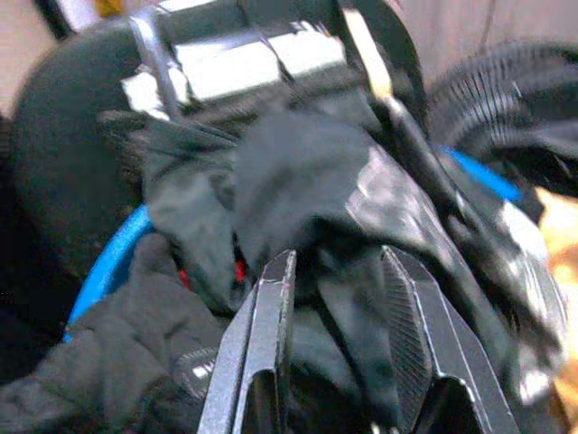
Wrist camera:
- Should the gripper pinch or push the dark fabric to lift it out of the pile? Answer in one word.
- Pinch
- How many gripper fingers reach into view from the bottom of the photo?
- Two fingers
- distance camera pixel [181, 125]
Use inches. Tell me briefly.
- It's 10.1 inches away.
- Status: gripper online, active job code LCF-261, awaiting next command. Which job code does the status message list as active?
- The active job code is LCF-261.
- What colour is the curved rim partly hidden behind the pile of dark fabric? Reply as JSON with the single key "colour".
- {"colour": "blue"}
- Please determine whether pixel [342, 257] is closer to the camera than pixel [237, 373]. Reply YES or NO.
- NO
- Quick one: pixel [304, 77] nearer the lens than pixel [113, 369]? Reply YES or NO.
- NO
- What distance separates the black garment seen at [307, 173] from the camera, in inches? Tell me briefly.
- Roughly 7.2 inches from the viewpoint.
